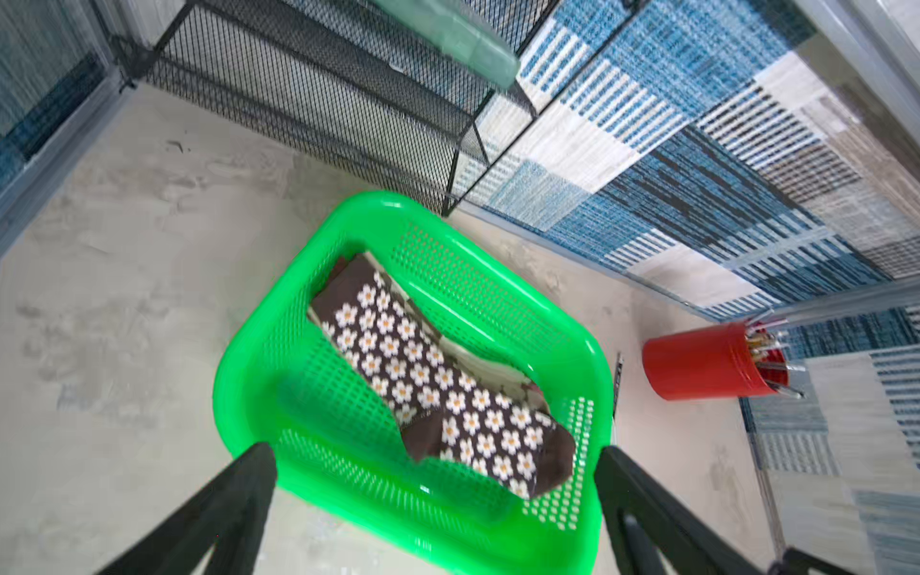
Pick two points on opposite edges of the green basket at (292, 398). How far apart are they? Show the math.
Actual size ≈ 26.5 cm
Opposite edges: (365, 527), (523, 281)
Size in the image = sqrt((523 - 365)^2 + (527 - 281)^2) = 292 px
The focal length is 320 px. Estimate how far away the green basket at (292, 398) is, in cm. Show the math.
Distance from the camera = focal length * actual size / size in the image = 320 * 26.5 / 292 = 29.0 cm
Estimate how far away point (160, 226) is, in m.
0.327
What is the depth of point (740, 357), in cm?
45.3
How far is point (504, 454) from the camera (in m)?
0.332
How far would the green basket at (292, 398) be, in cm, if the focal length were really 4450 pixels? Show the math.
Distance from the camera = focal length * actual size / size in the image = 4450 * 26.5 / 292 = 403.9 cm
